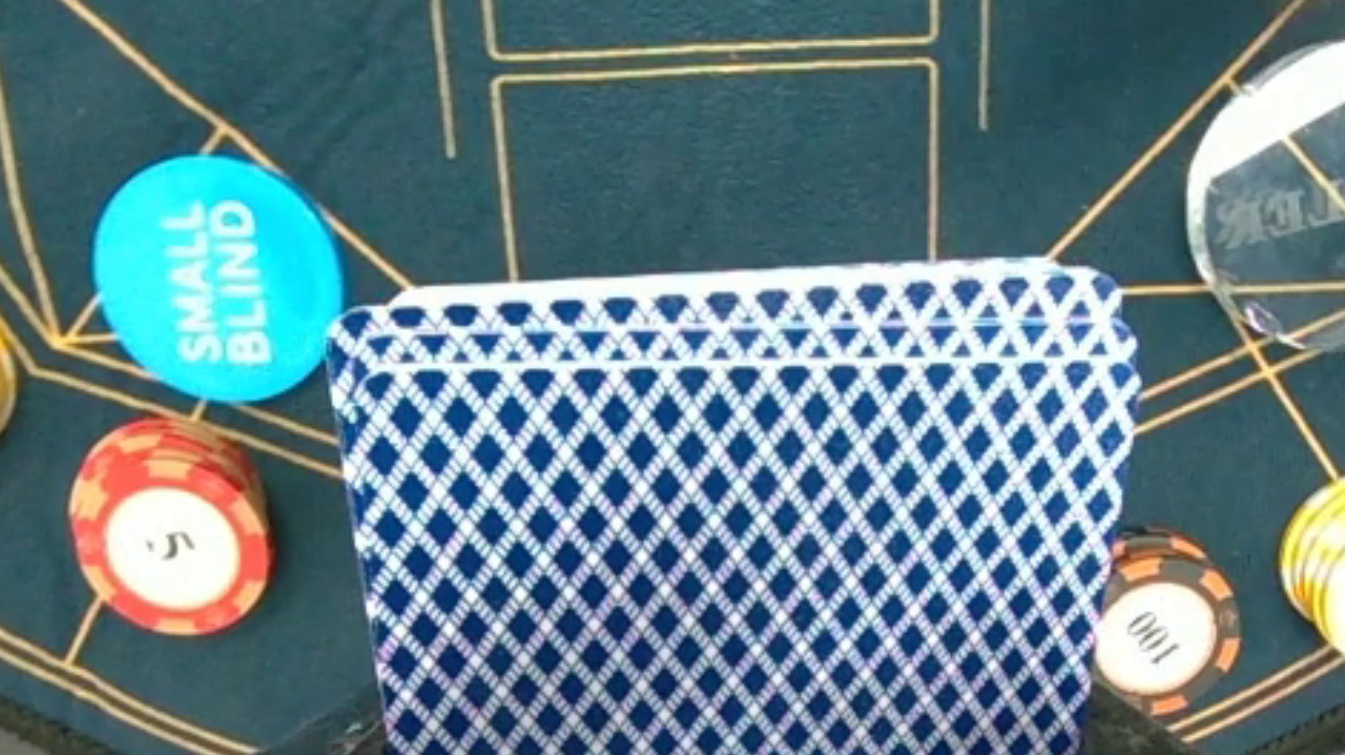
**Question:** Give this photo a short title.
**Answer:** Cards and Chips on a Poker Table

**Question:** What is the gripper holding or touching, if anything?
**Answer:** Blue and white patterned playing cards

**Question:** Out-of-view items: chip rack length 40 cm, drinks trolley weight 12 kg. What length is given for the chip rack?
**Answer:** The chip rack's length is given as 40 cm.

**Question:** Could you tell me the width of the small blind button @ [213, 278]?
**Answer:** 5.1 cm

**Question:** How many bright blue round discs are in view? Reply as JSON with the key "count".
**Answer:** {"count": 1}

